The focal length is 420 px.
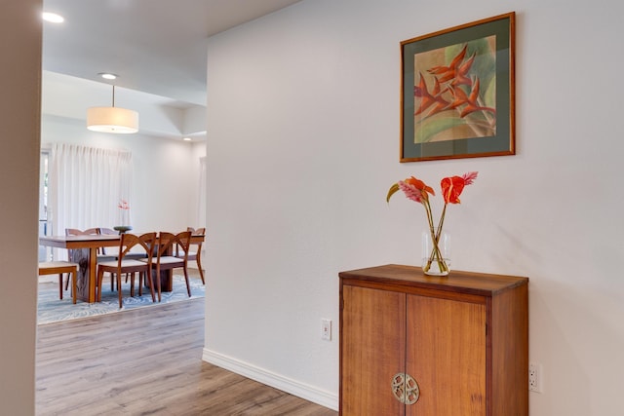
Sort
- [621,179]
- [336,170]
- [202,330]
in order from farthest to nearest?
[202,330]
[336,170]
[621,179]

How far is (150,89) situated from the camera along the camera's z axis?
460 cm

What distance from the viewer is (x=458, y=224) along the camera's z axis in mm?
2006

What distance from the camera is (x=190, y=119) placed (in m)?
7.58

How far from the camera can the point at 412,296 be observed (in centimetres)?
168

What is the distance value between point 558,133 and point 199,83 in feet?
11.6

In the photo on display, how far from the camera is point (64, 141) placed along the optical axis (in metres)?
6.59

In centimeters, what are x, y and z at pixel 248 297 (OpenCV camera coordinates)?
(-45, 63, 294)

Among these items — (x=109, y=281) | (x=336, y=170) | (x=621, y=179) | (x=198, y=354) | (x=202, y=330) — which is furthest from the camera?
(x=109, y=281)

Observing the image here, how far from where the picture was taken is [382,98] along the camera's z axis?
7.48ft

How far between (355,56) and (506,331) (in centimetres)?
163

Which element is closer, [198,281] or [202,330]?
[202,330]

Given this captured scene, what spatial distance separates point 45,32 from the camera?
10.5ft

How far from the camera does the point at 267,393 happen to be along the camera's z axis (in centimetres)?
264

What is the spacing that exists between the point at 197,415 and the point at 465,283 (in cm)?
163

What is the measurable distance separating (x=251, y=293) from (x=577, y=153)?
2.10 metres

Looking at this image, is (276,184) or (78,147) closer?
(276,184)

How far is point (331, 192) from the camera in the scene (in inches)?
97.8

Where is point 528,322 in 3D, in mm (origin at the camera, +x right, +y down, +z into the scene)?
(926, 491, 1793)

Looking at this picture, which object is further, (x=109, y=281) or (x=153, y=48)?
(x=109, y=281)

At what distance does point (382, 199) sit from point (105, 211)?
6.14 m

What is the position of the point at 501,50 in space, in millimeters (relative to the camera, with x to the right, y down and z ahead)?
(849, -707, 1881)

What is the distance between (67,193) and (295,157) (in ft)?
17.7
